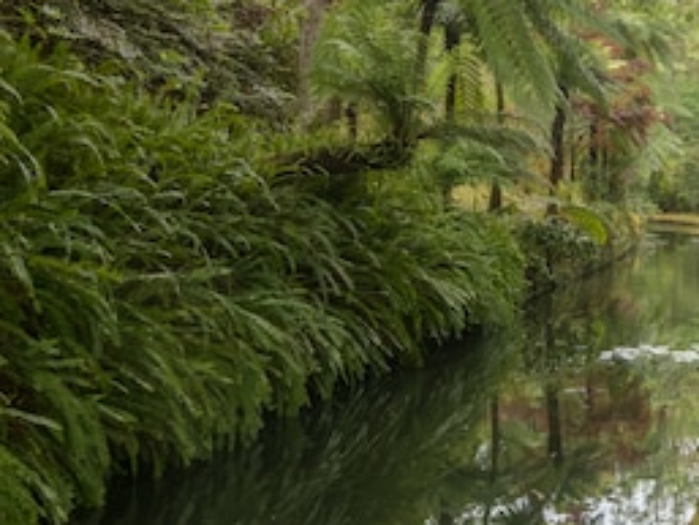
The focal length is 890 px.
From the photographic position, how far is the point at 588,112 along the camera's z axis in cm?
1683

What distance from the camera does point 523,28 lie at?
5569 millimetres

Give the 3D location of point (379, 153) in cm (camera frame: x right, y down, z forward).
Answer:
(22, -71, 592)

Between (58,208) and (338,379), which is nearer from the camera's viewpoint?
(58,208)

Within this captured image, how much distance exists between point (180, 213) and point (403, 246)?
8.25ft

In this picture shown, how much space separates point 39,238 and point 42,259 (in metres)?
0.35

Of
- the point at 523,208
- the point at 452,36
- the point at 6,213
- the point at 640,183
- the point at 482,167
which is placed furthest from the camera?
the point at 640,183

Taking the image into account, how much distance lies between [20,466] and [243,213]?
2.48 m

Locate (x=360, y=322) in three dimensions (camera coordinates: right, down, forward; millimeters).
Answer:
(94, 422, 6226)

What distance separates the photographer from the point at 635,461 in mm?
5218

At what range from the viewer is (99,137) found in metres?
4.52

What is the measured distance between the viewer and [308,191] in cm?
610

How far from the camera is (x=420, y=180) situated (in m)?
7.71

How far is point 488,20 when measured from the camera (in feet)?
18.4

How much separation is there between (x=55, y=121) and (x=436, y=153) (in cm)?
356

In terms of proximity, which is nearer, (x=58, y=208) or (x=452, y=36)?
(x=58, y=208)

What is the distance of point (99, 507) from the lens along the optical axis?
398 centimetres

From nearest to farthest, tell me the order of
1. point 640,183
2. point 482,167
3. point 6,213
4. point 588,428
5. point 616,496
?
point 6,213 → point 616,496 → point 588,428 → point 482,167 → point 640,183

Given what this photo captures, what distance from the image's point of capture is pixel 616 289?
1325 cm

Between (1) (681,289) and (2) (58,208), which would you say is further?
(1) (681,289)

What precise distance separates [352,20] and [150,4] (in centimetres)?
255

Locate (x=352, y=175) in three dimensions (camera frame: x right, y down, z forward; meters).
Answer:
(0.04, -0.59, 6.15)

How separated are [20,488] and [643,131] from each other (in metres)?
16.9
